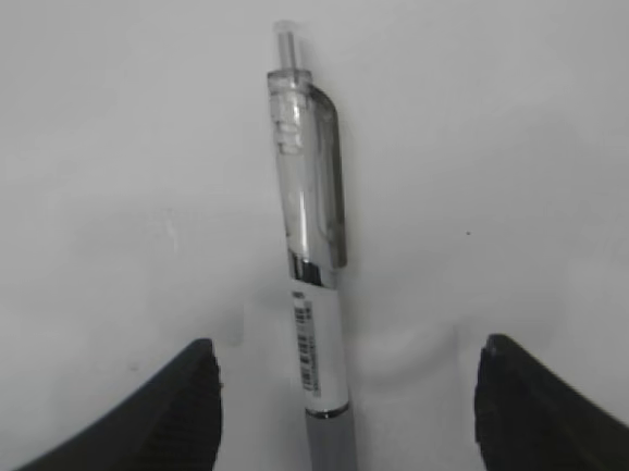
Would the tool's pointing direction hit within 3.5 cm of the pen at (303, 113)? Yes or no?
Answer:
no
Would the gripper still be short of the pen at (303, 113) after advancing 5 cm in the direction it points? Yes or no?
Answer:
no
